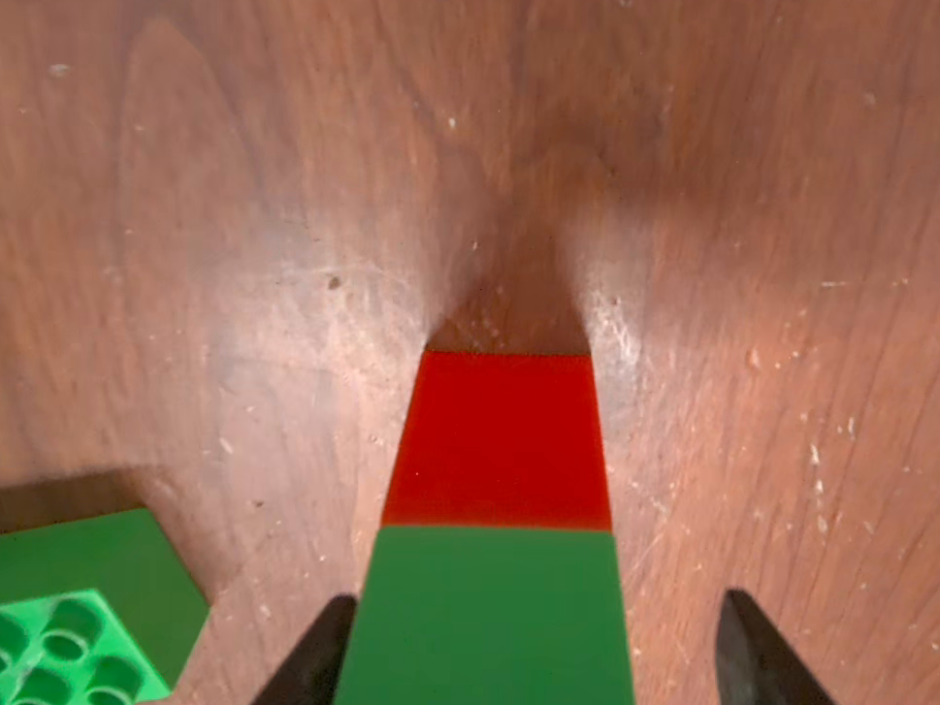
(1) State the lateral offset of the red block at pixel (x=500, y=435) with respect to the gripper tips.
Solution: Approximately 0.3 inches to the left.
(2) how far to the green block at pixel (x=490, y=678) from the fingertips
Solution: I estimate 1.1 inches.
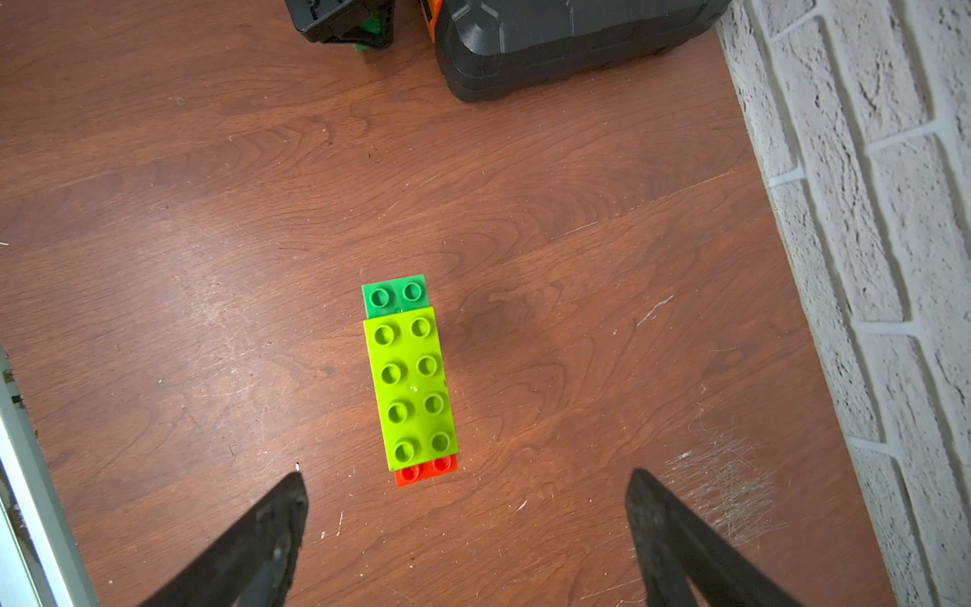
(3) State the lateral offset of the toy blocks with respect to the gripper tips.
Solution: Approximately 1.0 inches to the left.
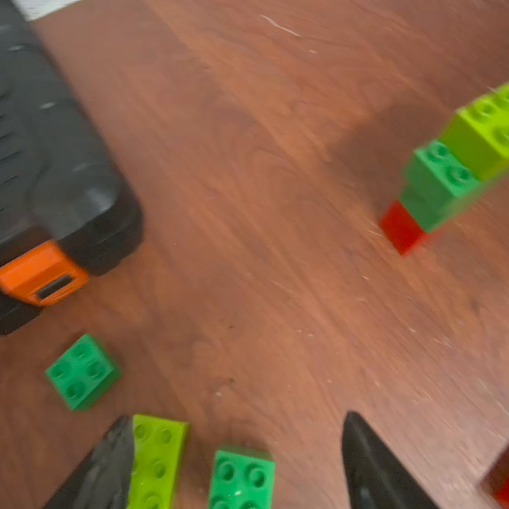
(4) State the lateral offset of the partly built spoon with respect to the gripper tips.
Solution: Approximately 4.8 inches to the right.
